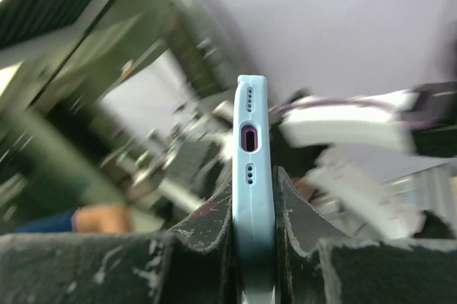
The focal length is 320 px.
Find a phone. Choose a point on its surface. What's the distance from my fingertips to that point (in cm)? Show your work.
Where the fingertips would meet: at (261, 174), depth ≈ 14.9 cm
Phone: at (252, 191), depth ≈ 9.5 cm
Forward = object depth - fingertip depth = 9.5 - 14.9 = -5.4 cm
Right of the fingertips ≈ -0.1 cm
Down from the fingertips ≈ -0.2 cm
Straight-line distance = √(forward² + right² + down²) = √((-5.4)² + (-0.1)² + (-0.2)²) = 5.4 cm
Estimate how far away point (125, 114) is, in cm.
342.0
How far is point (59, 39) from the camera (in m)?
3.900
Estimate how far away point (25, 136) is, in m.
4.639
